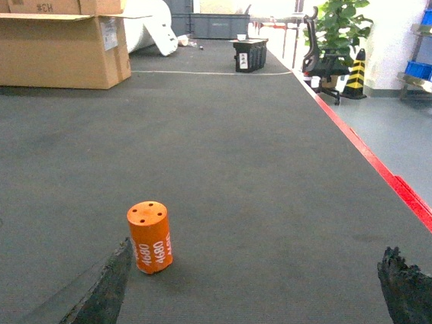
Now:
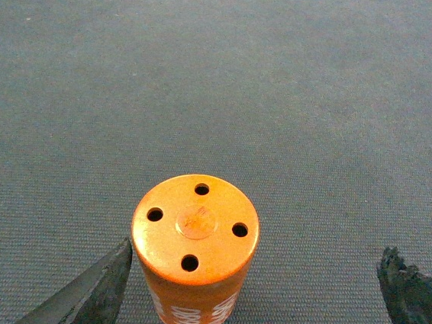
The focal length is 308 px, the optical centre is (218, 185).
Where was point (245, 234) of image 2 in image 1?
[161, 215]
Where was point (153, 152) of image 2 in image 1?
hidden
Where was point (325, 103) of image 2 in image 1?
[242, 185]
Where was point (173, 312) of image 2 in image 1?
[140, 250]
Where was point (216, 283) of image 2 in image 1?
[149, 225]
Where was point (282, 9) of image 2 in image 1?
[235, 136]
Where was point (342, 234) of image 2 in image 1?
[228, 240]
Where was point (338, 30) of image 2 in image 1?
[266, 147]
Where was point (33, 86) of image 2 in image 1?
[90, 182]
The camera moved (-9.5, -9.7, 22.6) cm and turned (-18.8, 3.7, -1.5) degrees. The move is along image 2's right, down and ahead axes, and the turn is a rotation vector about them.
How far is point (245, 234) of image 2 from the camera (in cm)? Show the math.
Same point in image 1: (161, 215)
Lens distortion: small
With the camera's turn undone = (161, 215) rotated by (18.8, -3.7, 1.5) degrees = (139, 110)
Shift in y = 110 - 234 = -124 px
Pixels from centre = 110 - 185 = -75 px
Depth = (focal length × move down - pixels from centre × move ahead) / shift = (308 × (-9.7) - (-75) × 22.6) / (-124) = (-2987.6 - (-1695)) / (-124) = -1292.6 / (-124) = 10.4 cm
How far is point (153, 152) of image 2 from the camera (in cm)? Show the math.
Same point in image 1: hidden, so can't triangulate
Depth by eye ≈ 23.5 cm
